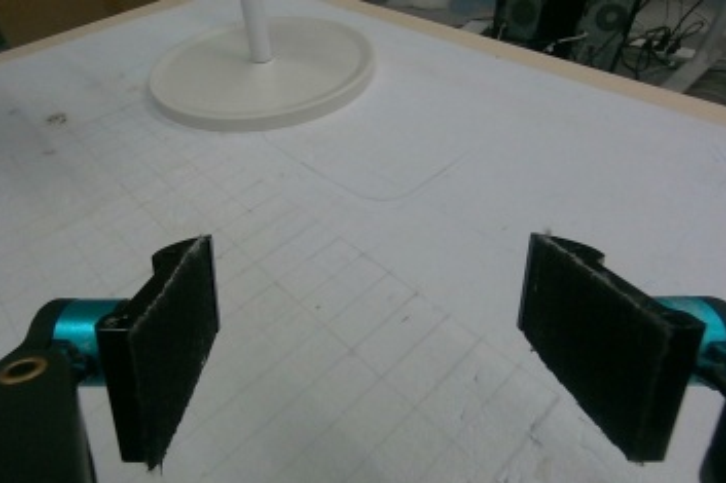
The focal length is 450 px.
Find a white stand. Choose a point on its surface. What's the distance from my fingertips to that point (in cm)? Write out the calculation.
Where the fingertips would meet: pixel (358, 272), depth: about 11.2 cm
White stand: pixel (231, 87), depth: about 38.0 cm
Ahead = object depth - fingertip depth = 38.0 - 11.2 = 26.8 cm
Right of the fingertips: about -8.7 cm
Down from the fingertips: about -14.2 cm
Straight-line distance = sqrt(ahead^2 + right^2 + down^2) = sqrt(26.8^2 + (-8.7)^2 + (-14.2)^2) = 31.6 cm
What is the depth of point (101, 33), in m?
0.524
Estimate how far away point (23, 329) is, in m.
0.233
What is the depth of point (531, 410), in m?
0.186
